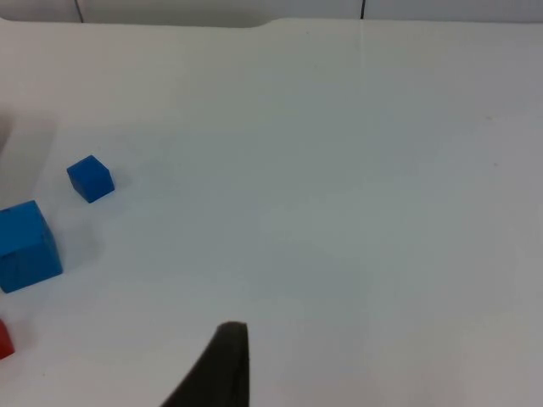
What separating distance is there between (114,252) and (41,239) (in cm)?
6.8

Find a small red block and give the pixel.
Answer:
[4,338]

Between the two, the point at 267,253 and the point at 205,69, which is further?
the point at 205,69

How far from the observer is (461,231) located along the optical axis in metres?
0.491

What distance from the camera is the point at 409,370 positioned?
40.3 cm

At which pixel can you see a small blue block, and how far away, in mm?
(89,179), 497 mm

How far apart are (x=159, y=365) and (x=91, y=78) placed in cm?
39.7

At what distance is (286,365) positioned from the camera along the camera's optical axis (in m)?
0.406

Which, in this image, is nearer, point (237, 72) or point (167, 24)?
point (237, 72)

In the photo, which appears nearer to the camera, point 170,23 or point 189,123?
point 189,123

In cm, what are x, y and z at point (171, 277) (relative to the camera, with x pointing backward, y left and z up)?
(-45.8, 8.7, -5.3)

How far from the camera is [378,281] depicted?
1.495ft

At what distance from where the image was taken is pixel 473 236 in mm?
488

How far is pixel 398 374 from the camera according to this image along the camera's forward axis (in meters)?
0.402

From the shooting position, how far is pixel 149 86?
63.5 cm

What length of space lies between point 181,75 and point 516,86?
1.342 ft

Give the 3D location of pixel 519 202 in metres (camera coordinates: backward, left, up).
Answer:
(-0.515, -0.246, 0.016)

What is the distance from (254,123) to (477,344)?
1.080 feet

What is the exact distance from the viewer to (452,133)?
579mm
